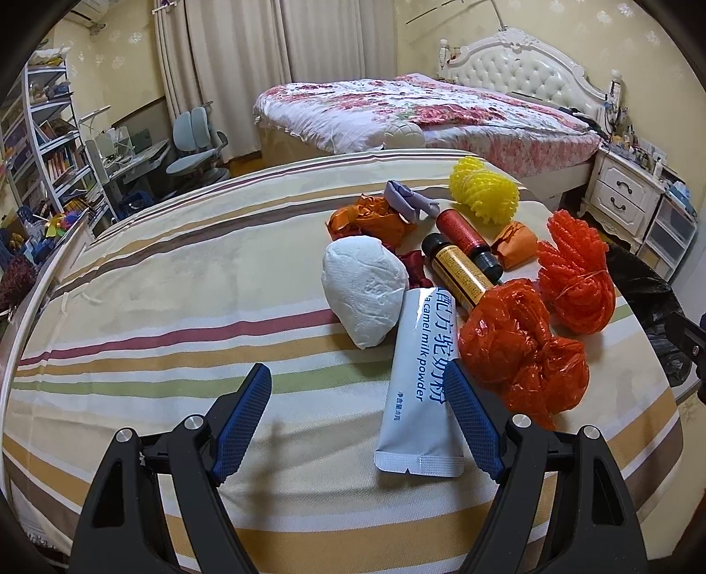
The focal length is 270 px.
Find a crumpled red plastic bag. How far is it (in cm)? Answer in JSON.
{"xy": [521, 349], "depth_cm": 10.0}
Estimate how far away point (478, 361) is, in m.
0.11
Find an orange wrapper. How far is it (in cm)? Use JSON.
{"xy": [375, 216], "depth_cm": 18.1}
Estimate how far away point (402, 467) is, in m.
0.10
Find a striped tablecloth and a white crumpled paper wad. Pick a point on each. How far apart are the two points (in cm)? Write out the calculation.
Striped tablecloth: at (176, 274), depth ≈ 21.3 cm
White crumpled paper wad: at (364, 289), depth ≈ 13.0 cm
Offset across the image ≈ 17.4 cm
Depth offset = 21.3 - 13.0 = 8.3 cm
Distance = √(offset across the image² + depth offset²) = √(17.4² + 8.3²) = 19.3 cm
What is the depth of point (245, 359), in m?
0.15
